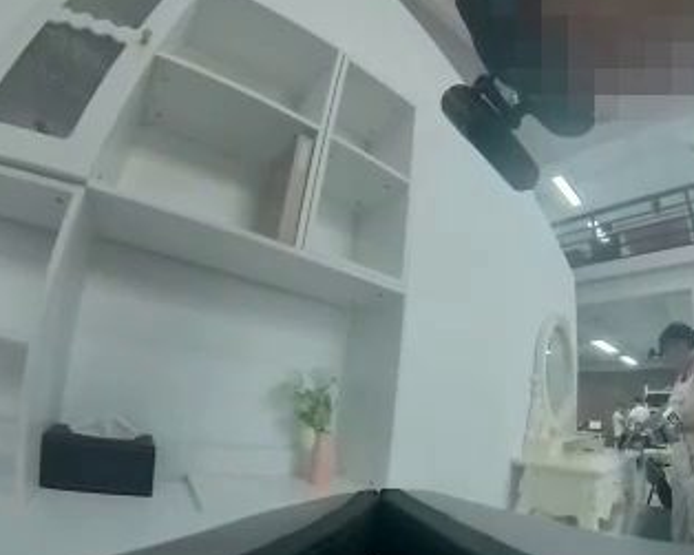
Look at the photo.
- camera to the spot at [257, 330] distance pls
In feet, please. Format: JSON
- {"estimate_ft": 2.7}
- From this vantage point, how far off is the spot at [551, 454] in feet? Format: JSON
- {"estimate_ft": 4.4}
- Camera-wise, the spot at [89, 226] or the spot at [474, 399], which is closer? Format: JSON
- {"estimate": "spot at [89, 226]"}
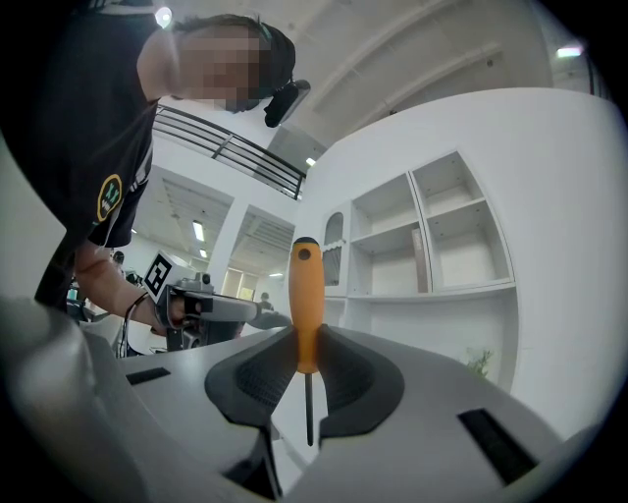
- camera to the spot at [434, 282] distance pls
In feet, please. Format: JSON
- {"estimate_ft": 1.4}
- From this vantage point, how far off is the spot at [251, 230] in feet? Format: JSON
- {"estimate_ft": 8.7}
- Camera-wise, the spot at [401, 203] or the spot at [426, 168], which is closer? Format: JSON
- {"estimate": "spot at [426, 168]"}
